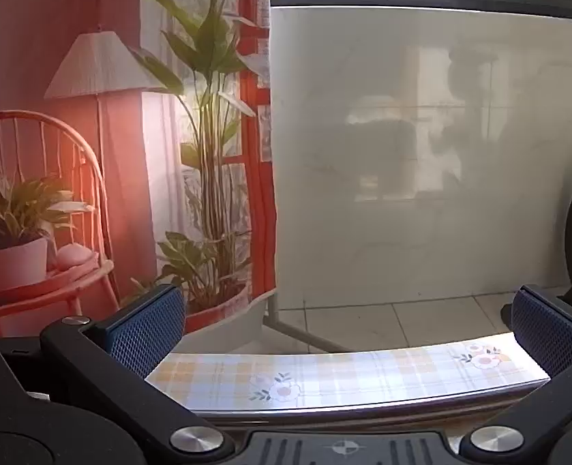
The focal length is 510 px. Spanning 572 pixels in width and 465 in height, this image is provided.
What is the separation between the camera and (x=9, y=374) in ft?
0.250

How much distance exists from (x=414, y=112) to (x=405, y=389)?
108.3 cm

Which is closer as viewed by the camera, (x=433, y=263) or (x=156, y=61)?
(x=156, y=61)

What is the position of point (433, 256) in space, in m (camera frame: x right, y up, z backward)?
(0.495, -0.085, -1.670)

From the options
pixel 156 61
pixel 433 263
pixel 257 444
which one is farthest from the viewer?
pixel 433 263

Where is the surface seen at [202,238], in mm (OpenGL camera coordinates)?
(-203, -16, -1227)

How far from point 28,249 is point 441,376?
0.767 metres

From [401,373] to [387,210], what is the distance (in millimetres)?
1024

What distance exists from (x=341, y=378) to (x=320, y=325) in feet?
3.338

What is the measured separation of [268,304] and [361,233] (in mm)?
392

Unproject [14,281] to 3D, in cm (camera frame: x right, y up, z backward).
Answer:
(-53.2, -10.8, -89.6)

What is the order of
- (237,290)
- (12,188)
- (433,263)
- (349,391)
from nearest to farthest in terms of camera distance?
(349,391) → (12,188) → (237,290) → (433,263)

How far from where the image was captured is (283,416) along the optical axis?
20.89 inches

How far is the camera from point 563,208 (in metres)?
1.599

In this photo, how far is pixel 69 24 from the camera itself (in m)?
0.845

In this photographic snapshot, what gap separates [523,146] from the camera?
153.0 centimetres

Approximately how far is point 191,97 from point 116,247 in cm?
37.1

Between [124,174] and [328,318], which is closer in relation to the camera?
[124,174]

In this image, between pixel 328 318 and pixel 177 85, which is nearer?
pixel 177 85

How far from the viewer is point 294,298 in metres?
1.701

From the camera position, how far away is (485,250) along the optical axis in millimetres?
1665

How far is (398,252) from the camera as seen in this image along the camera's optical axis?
166.1 cm

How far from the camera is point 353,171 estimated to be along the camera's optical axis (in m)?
1.552
